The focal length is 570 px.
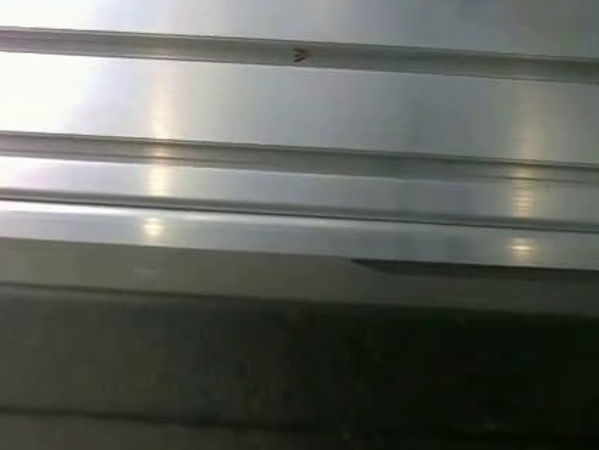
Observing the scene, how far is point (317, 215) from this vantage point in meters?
0.216

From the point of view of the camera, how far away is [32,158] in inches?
8.62

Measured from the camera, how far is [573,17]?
0.704 ft

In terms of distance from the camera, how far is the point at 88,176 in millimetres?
218

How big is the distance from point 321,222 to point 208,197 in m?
0.044

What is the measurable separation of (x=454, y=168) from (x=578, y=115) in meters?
0.051

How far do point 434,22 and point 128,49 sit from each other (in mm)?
118

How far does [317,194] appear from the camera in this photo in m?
0.217

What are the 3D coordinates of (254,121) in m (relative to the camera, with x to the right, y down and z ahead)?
(-0.017, -0.040, 0.218)

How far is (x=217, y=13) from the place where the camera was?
217mm

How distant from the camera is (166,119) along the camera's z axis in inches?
8.58

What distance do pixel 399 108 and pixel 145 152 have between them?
0.324ft

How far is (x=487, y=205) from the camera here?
0.707 feet

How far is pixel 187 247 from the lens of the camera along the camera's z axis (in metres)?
0.215

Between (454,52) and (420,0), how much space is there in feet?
0.078

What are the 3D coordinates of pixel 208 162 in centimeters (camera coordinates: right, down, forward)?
(-3.5, -2.4, 21.9)

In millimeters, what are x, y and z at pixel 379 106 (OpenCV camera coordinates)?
(30, -45, 217)

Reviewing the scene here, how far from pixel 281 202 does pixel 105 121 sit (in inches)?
2.94
